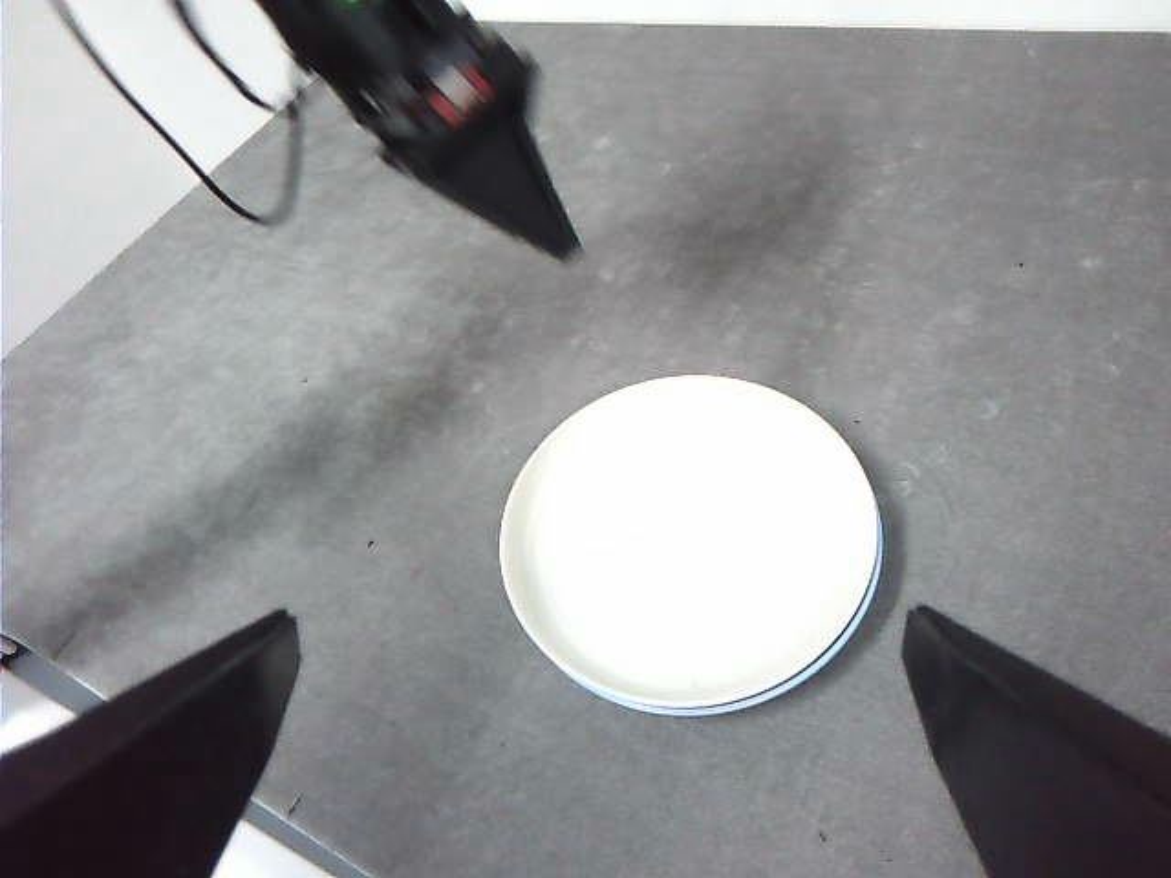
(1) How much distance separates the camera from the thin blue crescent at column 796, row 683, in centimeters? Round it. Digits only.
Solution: 39
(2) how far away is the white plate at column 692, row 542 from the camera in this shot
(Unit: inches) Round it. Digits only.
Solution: 18
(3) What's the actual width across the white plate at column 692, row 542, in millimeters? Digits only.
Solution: 201
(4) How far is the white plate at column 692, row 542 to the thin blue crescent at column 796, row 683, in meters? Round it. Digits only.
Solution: 0.11
